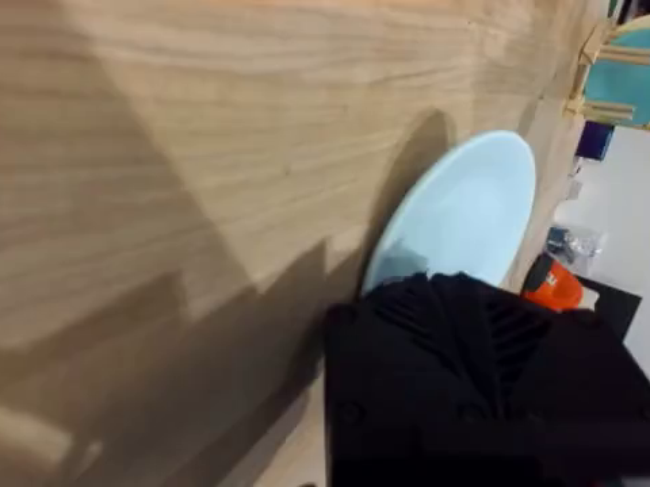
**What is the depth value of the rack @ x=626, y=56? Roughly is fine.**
57 centimeters

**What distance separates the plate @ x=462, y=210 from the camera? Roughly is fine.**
21 centimeters

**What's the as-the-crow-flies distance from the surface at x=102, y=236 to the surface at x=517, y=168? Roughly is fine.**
18 centimeters

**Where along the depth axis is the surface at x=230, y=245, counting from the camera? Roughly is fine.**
11 centimeters

